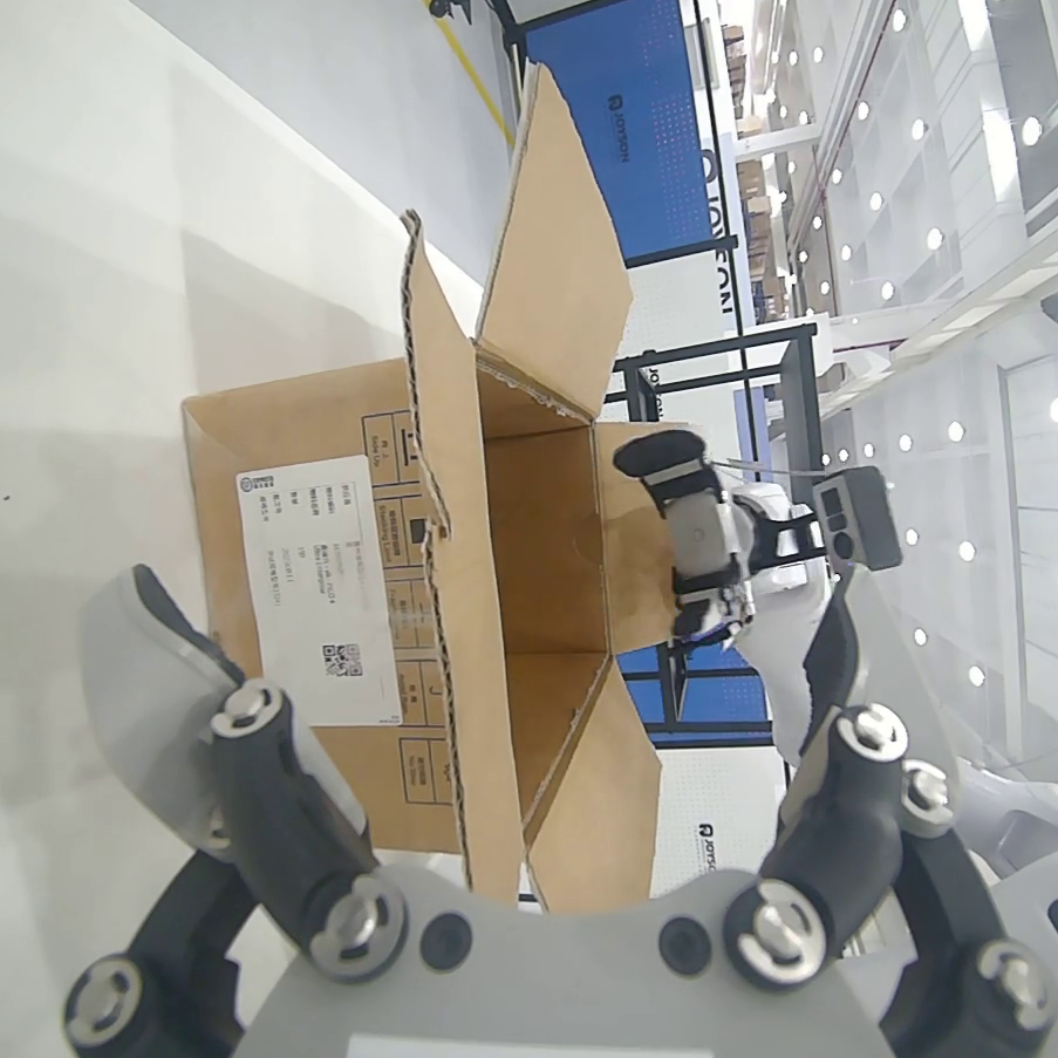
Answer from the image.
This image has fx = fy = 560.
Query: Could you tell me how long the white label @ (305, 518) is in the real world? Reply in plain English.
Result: The estimate for the length of the white label @ (305, 518) is 12.7cm.
